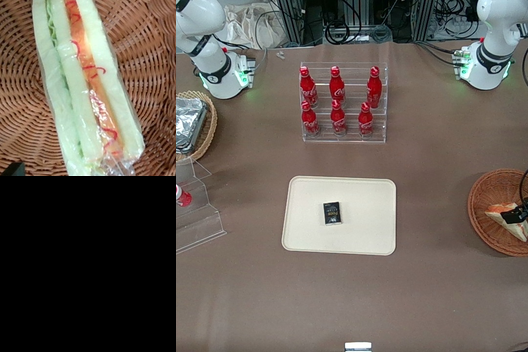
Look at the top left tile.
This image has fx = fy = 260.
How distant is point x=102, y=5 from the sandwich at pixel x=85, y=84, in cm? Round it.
9 centimetres
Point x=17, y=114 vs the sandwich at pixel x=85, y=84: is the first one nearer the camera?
no
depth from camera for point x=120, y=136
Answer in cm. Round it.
16 centimetres
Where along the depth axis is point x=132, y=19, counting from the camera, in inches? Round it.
9 inches
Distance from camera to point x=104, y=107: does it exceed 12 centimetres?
yes
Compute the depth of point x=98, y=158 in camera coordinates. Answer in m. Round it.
0.16 metres
